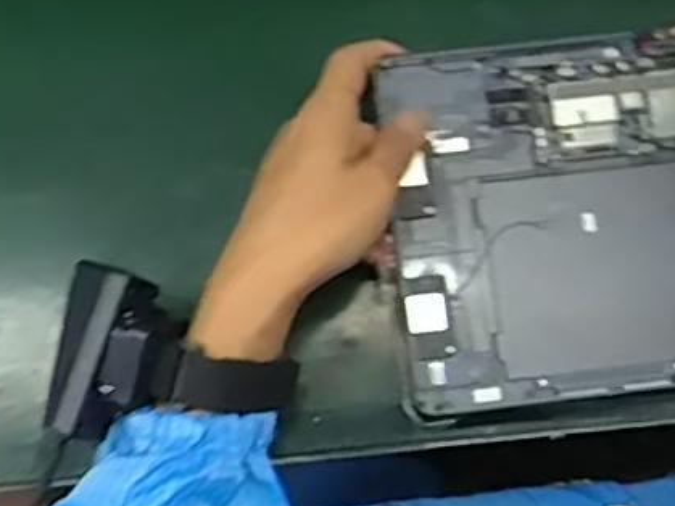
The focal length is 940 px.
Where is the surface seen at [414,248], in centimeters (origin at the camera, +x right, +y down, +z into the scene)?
(3.5, -0.2, 42.9)

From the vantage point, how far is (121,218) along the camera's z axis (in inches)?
27.49

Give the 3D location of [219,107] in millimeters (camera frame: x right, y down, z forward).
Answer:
(-79, -98, 642)

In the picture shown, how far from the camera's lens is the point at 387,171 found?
0.414 meters

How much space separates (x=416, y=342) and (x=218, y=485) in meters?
0.109

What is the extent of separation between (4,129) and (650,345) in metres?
0.487

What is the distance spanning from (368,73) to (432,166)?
0.052 m

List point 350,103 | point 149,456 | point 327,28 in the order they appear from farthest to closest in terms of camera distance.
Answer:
point 327,28 > point 350,103 > point 149,456

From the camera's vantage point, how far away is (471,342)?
0.421 m

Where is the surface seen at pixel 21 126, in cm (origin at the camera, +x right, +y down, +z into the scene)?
(-22.8, -9.1, 68.9)

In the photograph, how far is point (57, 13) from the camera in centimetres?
65.2

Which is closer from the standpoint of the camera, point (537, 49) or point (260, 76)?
point (537, 49)

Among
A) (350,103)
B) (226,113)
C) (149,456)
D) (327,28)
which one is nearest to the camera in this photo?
(149,456)

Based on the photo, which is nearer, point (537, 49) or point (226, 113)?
point (537, 49)

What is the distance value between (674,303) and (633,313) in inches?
0.73

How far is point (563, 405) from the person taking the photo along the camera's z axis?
417 millimetres

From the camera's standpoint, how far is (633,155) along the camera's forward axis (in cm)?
43.6

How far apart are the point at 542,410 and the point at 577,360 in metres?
0.028

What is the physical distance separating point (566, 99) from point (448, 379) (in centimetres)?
14.3

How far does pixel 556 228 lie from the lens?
16.92 inches

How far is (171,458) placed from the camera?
35.6 centimetres

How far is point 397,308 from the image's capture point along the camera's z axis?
0.422 metres

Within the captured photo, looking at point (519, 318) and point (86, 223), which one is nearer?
point (519, 318)
